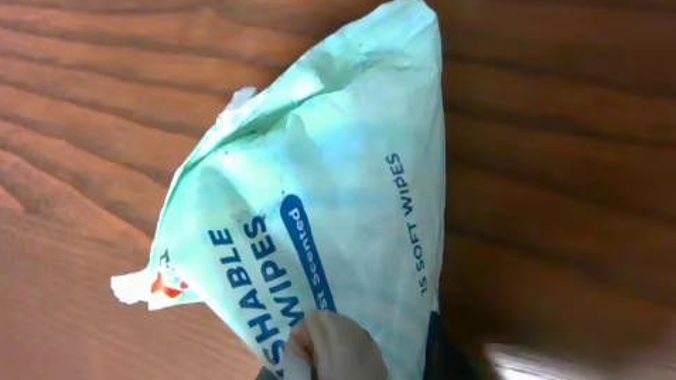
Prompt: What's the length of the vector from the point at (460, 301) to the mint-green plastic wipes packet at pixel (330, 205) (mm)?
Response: That's roughly 43 millimetres.

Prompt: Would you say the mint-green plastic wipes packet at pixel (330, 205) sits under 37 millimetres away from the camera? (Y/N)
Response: N

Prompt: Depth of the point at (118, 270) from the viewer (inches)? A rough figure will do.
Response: I'd say 6 inches.

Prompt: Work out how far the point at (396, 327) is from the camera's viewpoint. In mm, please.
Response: 74 millimetres or so.

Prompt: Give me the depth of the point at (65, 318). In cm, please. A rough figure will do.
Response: Maybe 17 centimetres.

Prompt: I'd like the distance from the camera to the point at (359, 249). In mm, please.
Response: The depth is 74 millimetres.

